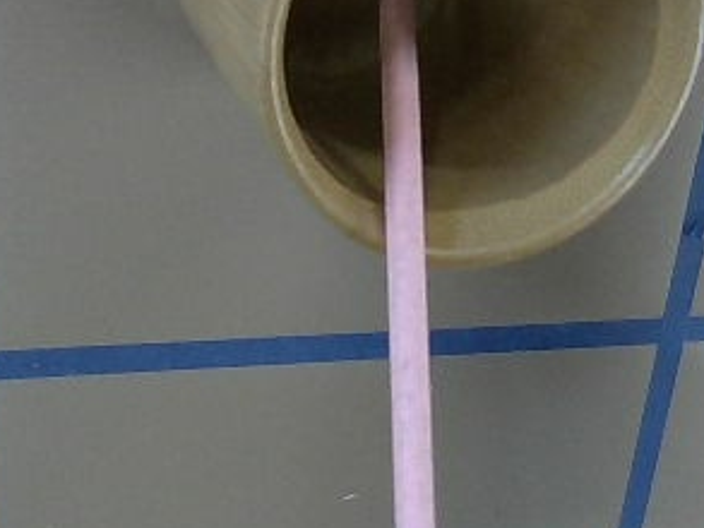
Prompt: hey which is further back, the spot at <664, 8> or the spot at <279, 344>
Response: the spot at <279, 344>

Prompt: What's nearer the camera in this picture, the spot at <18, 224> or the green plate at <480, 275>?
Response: There isn't a green plate in this view.

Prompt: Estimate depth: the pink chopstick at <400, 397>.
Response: 20.1 cm

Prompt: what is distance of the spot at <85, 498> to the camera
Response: 35.8 cm

